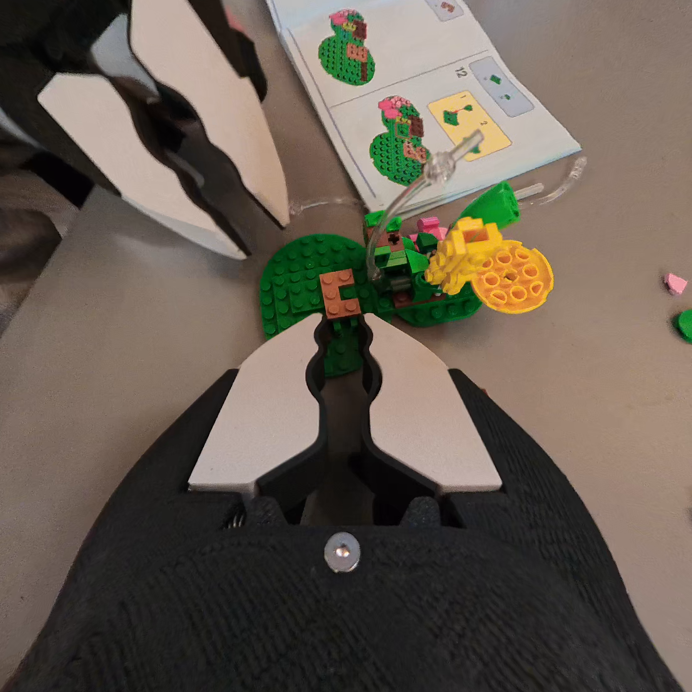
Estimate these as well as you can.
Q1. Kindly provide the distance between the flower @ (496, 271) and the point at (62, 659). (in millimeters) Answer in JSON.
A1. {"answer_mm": 144}

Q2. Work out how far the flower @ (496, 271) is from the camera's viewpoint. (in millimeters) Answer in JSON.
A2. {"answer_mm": 121}

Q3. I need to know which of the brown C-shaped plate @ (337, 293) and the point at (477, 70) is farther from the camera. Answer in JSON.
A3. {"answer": "point at (477, 70)"}

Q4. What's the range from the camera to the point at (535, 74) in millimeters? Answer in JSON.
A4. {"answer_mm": 195}

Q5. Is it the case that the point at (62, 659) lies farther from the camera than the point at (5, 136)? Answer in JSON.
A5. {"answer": false}

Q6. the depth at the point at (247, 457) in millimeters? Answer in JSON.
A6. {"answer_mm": 70}

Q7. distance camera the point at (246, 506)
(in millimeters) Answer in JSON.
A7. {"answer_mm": 63}

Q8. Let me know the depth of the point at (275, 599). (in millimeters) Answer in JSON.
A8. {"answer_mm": 46}

